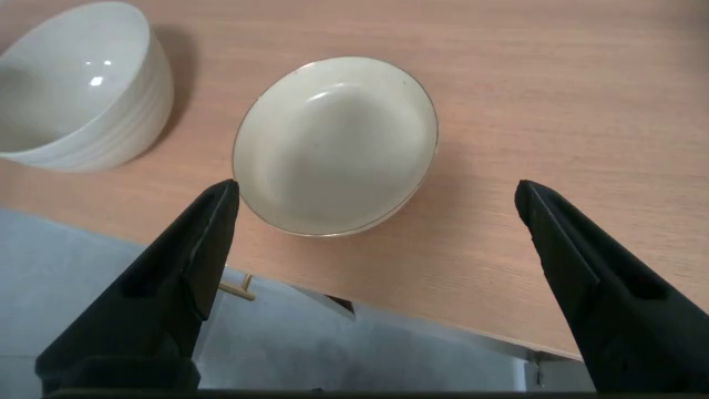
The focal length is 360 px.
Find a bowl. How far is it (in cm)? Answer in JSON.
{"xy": [336, 143], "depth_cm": 24.1}
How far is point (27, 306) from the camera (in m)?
0.571
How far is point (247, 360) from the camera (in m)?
0.961
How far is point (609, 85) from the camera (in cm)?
23.0
